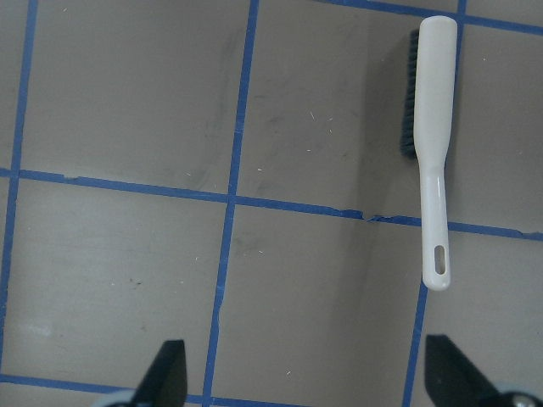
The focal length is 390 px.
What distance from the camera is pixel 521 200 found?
0.464 metres

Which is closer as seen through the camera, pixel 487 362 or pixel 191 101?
pixel 191 101

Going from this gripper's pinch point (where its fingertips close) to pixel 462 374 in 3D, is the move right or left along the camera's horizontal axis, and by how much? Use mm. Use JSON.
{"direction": "right", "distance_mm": 45}

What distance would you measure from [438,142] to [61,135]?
0.408 metres

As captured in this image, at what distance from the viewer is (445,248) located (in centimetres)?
38.2

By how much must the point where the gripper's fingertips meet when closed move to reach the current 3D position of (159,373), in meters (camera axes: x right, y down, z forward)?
(-0.047, -0.006, -0.040)

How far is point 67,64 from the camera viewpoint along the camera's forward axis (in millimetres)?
436

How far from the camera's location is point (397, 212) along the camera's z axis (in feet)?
1.510

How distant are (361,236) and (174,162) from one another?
0.759ft

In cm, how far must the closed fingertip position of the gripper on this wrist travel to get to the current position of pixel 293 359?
33.0

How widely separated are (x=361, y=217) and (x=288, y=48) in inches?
8.26

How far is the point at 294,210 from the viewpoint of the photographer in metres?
0.456

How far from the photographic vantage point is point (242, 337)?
0.462 metres

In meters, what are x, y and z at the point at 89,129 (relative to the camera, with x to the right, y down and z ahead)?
(-0.206, -0.085, 0.442)

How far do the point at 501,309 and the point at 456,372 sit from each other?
420 mm

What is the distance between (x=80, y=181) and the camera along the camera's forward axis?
445mm

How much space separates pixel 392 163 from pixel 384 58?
120mm

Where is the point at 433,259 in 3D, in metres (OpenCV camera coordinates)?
(0.155, 0.053, 0.380)

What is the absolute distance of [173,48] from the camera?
1.443ft

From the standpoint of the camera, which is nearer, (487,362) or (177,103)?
(177,103)

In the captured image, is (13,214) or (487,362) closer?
(13,214)

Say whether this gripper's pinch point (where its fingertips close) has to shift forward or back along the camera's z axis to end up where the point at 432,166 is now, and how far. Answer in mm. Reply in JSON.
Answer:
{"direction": "forward", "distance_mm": 241}

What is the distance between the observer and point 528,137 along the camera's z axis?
0.459 metres

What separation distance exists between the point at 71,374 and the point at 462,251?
48.1cm

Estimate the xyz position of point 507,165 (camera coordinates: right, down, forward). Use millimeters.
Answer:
(276, -46, 461)
